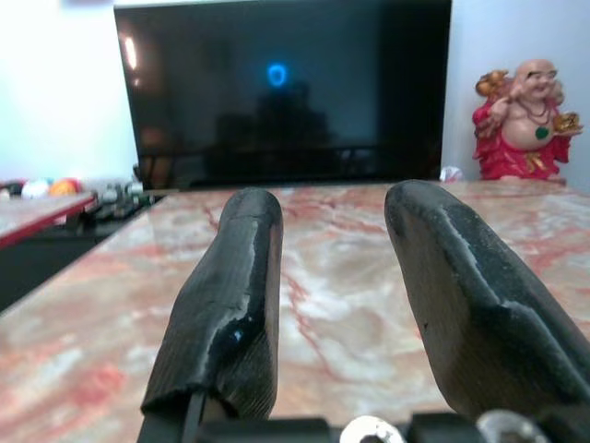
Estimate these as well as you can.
1. Distance of the point at (113, 417) from the lens, in inches? Just the number.
9.5
2. What distance is the point at (293, 296) from the camera at, in inches? Just the number.
15.0
3. farther from camera: the point at (486, 104) than the point at (583, 214)? Yes or no?
Yes.
4. How far back from the lens is the point at (407, 259), in inches? Just the number.
3.6
5. From where this photo was taken, how far away is the point at (73, 316), in inches? Just the number.
14.6
